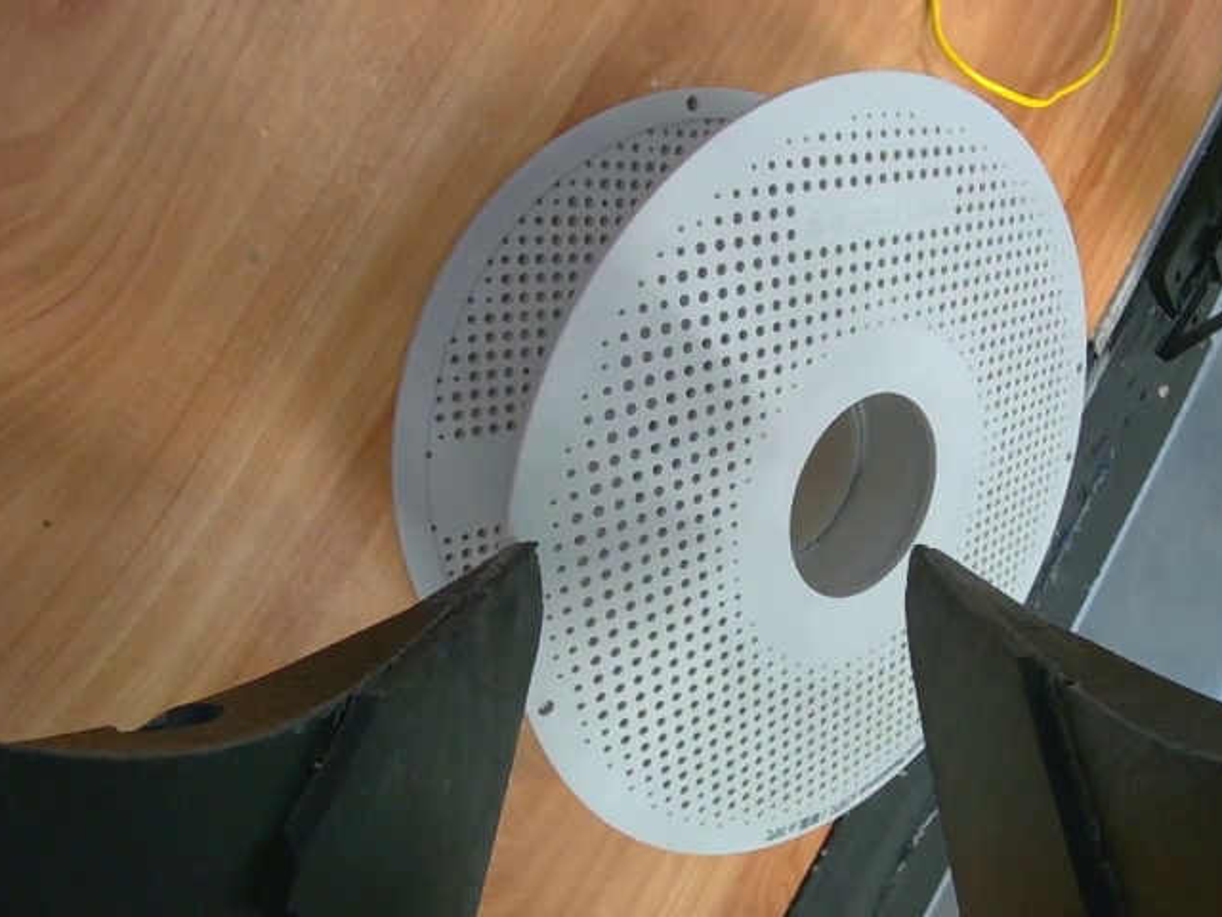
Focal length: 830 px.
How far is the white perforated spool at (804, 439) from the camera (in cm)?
19.1
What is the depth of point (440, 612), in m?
0.106
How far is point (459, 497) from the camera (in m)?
0.211
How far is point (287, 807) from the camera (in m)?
0.064
